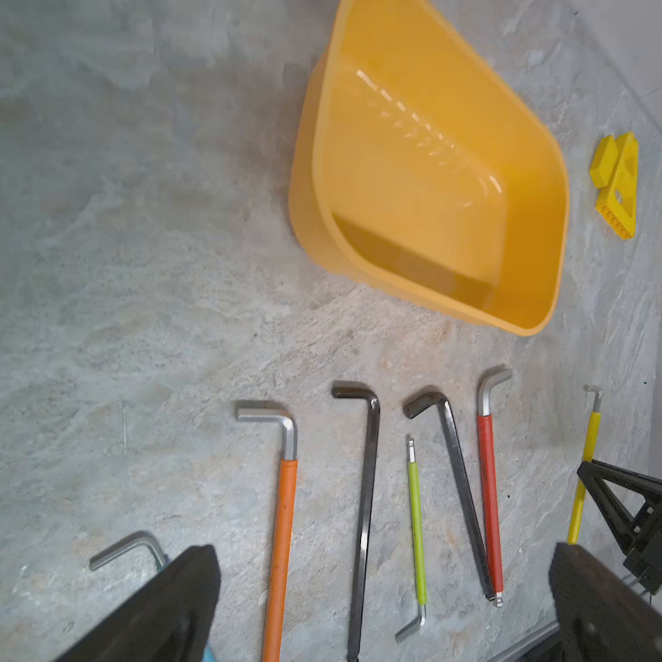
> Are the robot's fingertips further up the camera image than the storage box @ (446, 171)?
No.
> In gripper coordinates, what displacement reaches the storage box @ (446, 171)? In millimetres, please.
Move 52 millimetres to the right, 71 millimetres up and 286 millimetres forward.
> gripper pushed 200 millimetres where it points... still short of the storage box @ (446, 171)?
Yes.
